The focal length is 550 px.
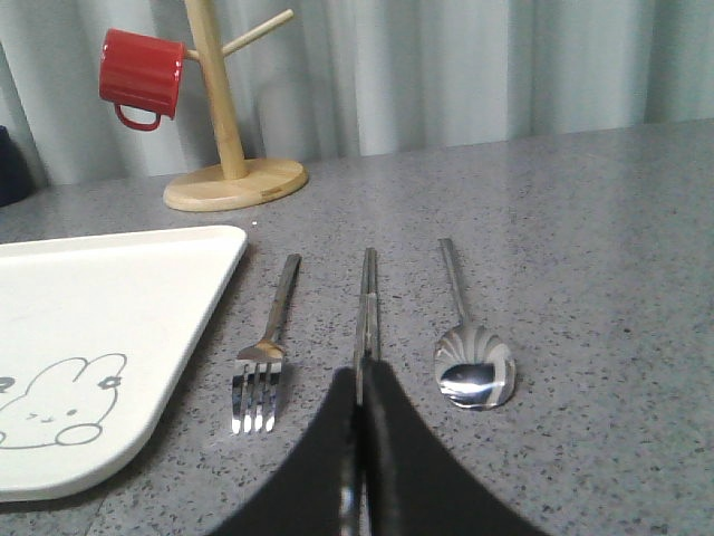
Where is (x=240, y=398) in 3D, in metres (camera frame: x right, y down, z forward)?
(-0.052, 0.065, 0.252)

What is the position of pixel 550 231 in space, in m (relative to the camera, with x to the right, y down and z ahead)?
(0.143, -0.017, 0.401)

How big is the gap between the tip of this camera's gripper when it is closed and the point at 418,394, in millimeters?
143

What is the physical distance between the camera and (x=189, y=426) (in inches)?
9.84

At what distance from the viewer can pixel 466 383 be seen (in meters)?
0.247

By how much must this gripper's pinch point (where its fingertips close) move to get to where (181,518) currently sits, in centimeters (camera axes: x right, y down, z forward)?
(-6.6, 6.5, 8.8)

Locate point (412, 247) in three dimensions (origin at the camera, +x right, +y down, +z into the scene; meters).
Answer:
(0.043, -0.006, 0.403)

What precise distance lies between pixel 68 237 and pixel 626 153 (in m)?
0.539

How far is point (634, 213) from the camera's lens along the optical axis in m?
0.415

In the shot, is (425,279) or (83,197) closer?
(425,279)

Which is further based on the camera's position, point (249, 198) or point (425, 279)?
point (249, 198)

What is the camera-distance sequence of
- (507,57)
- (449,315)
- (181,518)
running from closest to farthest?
(181,518)
(449,315)
(507,57)

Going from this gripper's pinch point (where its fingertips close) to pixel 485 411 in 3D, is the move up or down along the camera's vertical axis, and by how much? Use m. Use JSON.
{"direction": "down", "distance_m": 0.036}

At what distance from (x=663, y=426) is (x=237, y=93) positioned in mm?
551

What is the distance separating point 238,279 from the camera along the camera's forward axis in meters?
0.383

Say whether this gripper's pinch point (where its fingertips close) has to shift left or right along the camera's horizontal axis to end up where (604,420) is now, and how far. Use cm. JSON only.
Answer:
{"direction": "right", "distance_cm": 9.9}

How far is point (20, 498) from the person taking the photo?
0.683 ft

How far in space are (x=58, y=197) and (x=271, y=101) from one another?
0.869 feet

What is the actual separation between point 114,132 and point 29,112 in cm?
9.2

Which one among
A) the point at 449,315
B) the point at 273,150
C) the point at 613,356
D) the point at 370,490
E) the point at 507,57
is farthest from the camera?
the point at 273,150

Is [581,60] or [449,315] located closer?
[449,315]

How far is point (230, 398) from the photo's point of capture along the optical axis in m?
0.266

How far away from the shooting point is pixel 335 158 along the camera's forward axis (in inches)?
26.29

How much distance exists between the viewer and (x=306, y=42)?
619 millimetres

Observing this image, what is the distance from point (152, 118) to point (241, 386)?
1.453 ft

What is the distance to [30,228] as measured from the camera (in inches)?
20.95

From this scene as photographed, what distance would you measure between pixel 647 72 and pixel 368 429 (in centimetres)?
67.1
